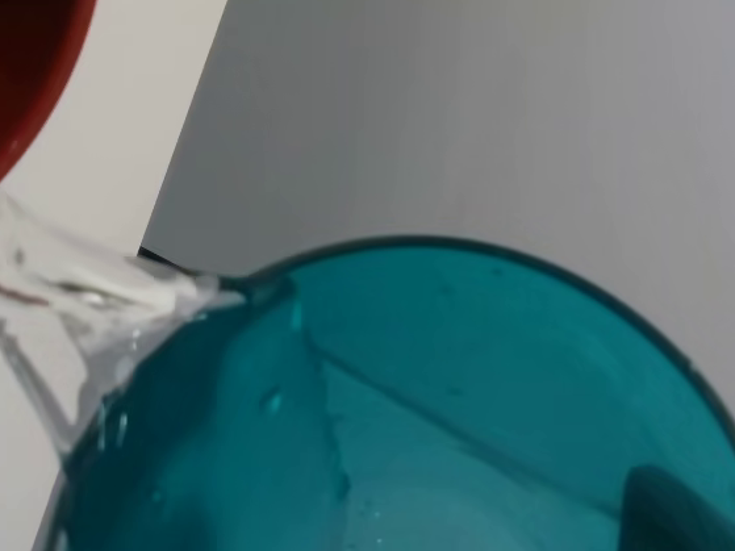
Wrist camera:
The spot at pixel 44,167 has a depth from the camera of 26.8 cm.
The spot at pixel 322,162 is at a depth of 43.1 cm.
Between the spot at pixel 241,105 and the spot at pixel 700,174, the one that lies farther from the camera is the spot at pixel 241,105.
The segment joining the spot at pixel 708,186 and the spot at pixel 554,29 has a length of 10.5 cm.
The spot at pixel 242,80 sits 44.0 cm from the camera.
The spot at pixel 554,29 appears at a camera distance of 38.9 cm.
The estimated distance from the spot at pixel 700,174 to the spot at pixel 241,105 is 23.9 cm.
